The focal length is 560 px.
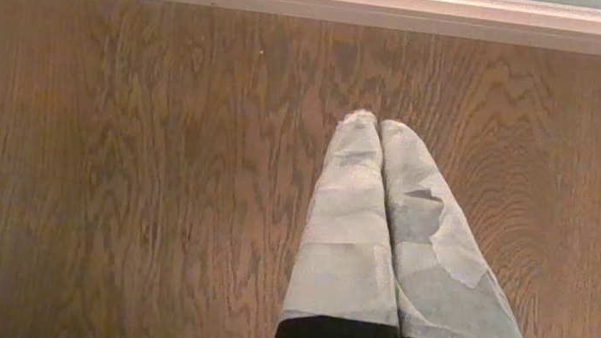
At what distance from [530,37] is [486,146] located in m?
0.135

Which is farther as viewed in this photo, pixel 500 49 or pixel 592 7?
pixel 500 49

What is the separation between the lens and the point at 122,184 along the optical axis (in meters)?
0.635

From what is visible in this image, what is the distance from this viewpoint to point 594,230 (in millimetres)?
628

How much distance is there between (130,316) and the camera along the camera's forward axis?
619mm

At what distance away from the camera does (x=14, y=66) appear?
25.62 inches

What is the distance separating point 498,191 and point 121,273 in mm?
435

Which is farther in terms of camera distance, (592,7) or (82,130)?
(82,130)

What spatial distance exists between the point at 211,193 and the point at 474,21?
0.354 metres

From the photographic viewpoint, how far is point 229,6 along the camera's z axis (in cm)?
65.0

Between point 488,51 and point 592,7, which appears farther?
point 488,51

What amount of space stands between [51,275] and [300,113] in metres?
0.331

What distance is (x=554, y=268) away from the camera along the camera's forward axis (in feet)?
2.048

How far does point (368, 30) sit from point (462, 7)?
0.383ft

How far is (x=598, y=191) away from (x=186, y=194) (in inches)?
18.76

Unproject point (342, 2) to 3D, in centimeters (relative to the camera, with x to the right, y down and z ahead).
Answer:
(4.7, -18.5, 61.3)

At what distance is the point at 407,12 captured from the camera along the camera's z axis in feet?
2.017

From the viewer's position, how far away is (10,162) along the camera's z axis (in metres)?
0.639

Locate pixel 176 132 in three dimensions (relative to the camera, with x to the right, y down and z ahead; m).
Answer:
(-0.141, -0.042, 0.640)

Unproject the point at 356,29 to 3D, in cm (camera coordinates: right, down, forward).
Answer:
(6.7, -16.4, 64.8)

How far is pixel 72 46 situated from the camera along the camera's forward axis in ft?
2.140
